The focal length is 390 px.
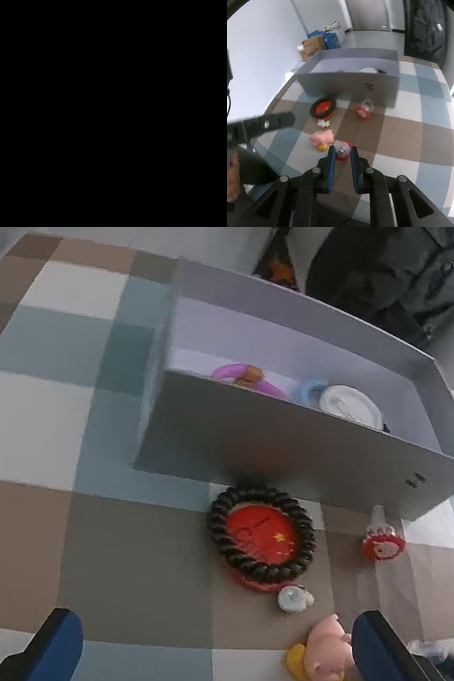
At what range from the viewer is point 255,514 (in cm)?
18.1

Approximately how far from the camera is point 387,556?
196 millimetres

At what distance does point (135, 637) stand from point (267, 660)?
2.24 inches

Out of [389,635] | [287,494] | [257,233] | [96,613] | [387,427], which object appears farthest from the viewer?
[257,233]

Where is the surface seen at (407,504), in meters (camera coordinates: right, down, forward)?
(0.107, 0.027, 0.212)

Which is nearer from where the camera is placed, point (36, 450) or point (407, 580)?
point (36, 450)

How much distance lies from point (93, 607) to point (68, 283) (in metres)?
0.215

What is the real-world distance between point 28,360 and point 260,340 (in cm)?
13.5

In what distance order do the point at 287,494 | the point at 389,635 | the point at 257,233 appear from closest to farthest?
the point at 389,635, the point at 287,494, the point at 257,233

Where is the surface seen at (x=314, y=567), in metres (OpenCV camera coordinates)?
(0.044, 0.055, 0.183)

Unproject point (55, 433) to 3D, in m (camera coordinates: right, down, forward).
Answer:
(-0.080, -0.012, 0.171)

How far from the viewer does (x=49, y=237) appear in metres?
0.267

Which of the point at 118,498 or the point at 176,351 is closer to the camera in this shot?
the point at 118,498

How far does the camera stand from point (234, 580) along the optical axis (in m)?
0.164

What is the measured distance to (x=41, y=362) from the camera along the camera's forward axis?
0.191 meters

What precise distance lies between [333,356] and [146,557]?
17.4 cm

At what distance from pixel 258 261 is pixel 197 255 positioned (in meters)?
0.259

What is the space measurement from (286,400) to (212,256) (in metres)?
1.287

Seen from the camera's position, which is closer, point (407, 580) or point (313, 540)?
point (313, 540)

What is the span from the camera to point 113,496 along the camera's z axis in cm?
16.5

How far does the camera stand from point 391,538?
18.7cm

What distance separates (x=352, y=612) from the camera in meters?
0.176

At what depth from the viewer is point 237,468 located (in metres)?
0.180
